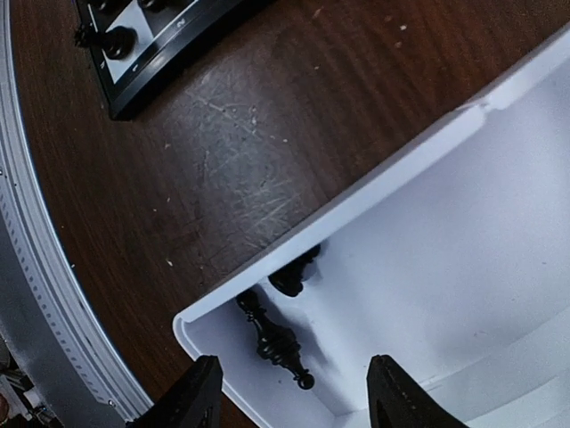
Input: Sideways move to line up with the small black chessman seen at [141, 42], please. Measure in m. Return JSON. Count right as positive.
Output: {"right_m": -0.072}
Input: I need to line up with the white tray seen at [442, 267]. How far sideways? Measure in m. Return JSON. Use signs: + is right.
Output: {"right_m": 0.059}
